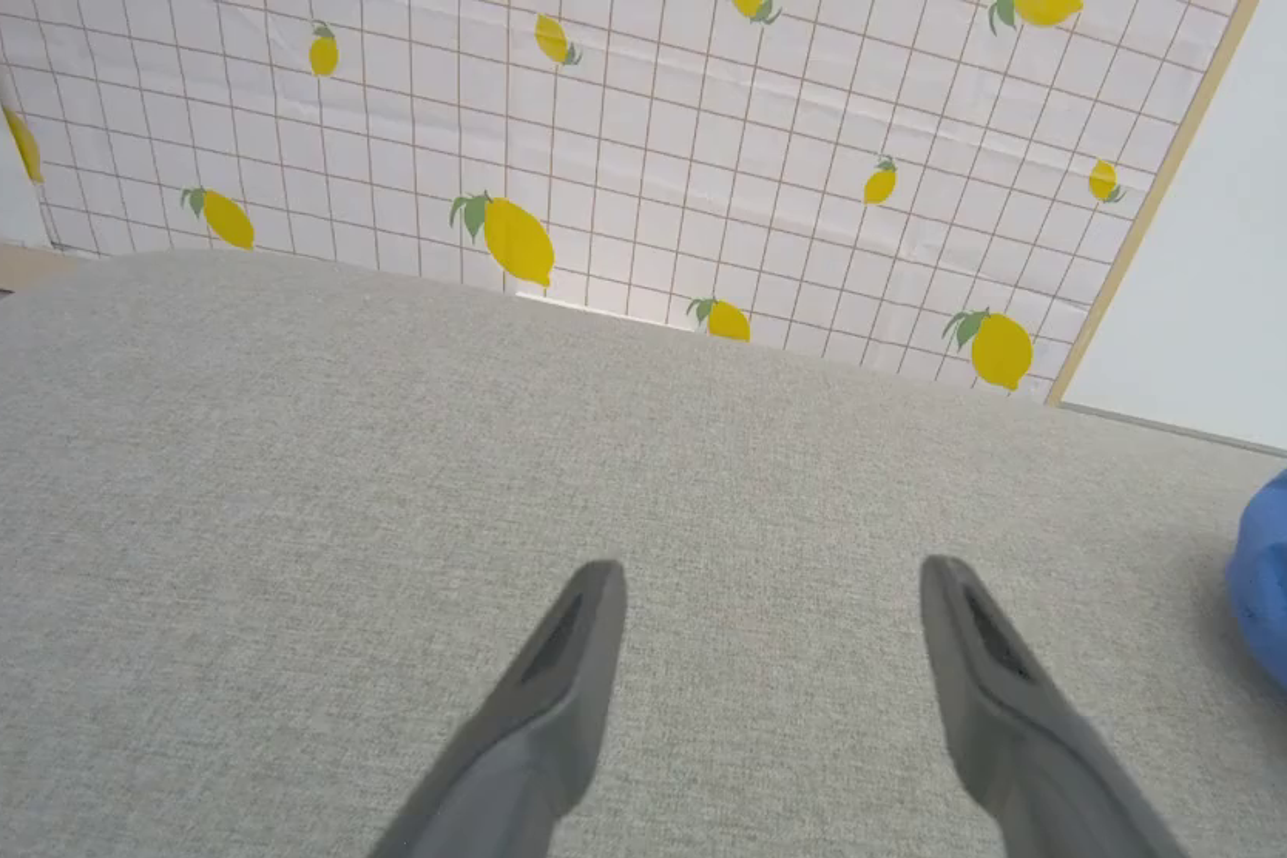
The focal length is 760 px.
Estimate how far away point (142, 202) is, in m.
0.814
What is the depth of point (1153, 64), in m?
0.693
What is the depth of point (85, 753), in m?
0.165
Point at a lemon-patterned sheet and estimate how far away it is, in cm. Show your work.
Position in the image: (829, 179)
Endpoints: (42, 199), (1144, 199)
Span in pixels = 1144 - 42 = 1102 px
Real span: about 118.6 cm
Depth = focal length * real span / span in pixels = 760 * 118.6 / 1102 = 81.8 cm
